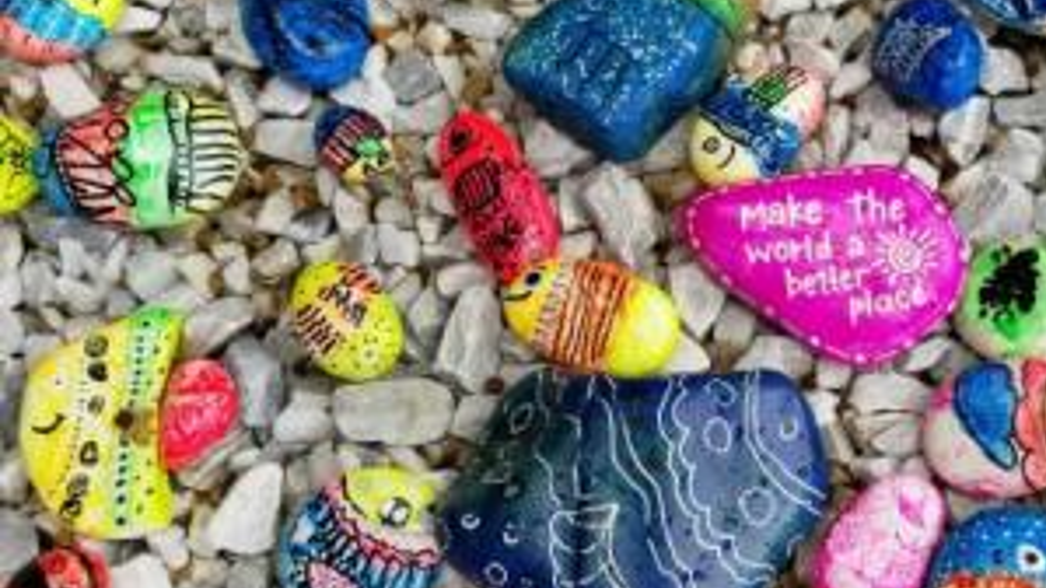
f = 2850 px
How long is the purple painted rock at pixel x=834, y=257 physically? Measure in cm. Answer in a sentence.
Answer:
It's about 9.9 centimetres long.
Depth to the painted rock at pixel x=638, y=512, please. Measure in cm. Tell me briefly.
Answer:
Depth: 95.4 centimetres.
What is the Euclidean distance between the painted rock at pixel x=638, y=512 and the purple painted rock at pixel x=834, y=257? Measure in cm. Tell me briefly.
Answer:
approx 11.3 centimetres
